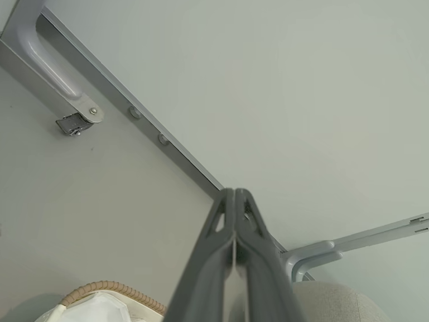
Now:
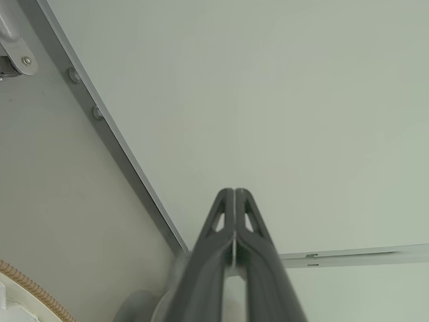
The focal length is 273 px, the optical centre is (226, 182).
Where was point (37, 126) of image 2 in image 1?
[117, 164]
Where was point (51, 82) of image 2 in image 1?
[117, 123]
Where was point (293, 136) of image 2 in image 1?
[356, 96]
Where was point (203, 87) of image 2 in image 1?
[248, 79]
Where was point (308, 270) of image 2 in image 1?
[416, 237]
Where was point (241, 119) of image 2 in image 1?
[295, 97]
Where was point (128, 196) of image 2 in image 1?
[208, 205]
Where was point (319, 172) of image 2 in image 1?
[399, 125]
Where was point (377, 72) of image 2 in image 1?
out of view
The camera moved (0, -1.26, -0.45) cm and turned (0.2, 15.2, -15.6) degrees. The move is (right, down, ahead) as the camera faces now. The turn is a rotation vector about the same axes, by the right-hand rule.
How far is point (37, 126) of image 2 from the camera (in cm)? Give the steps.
Match in image 1: (117, 164)
Lens distortion: too large to triangulate
Depth ≈ 53.3 cm
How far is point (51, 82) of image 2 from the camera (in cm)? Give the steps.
Match in image 1: (117, 123)
Lens distortion: small
Corrected for the turn = (117, 123) rotated by (-0.2, -15.2, 15.6) degrees = (46, 73)
Shift in y = 73 − 82 = -9 px, too small to triangulate
Depth ≈ 57.6 cm
